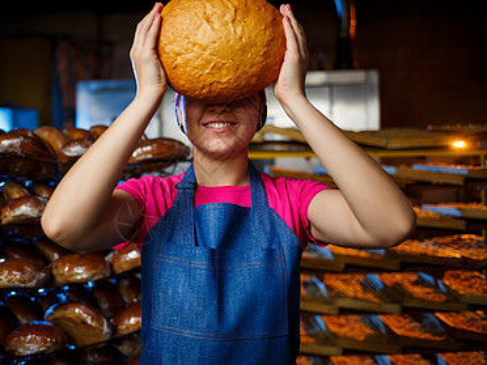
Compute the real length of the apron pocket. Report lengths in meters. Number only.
0.25

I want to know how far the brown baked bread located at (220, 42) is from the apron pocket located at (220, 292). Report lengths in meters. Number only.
0.46

